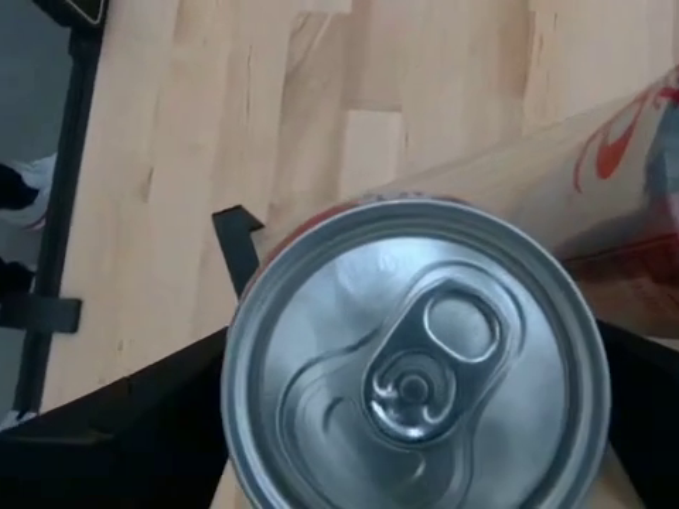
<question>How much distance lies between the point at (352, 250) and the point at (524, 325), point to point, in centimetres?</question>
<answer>Around 3.2 centimetres, point to point.</answer>
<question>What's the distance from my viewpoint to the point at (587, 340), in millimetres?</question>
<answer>It's 73 millimetres away.</answer>
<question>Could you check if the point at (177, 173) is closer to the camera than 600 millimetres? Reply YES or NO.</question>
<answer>YES.</answer>
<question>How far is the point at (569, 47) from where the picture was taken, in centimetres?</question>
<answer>The depth is 34.0 centimetres.</answer>
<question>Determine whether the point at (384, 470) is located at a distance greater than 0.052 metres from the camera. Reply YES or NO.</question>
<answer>YES.</answer>
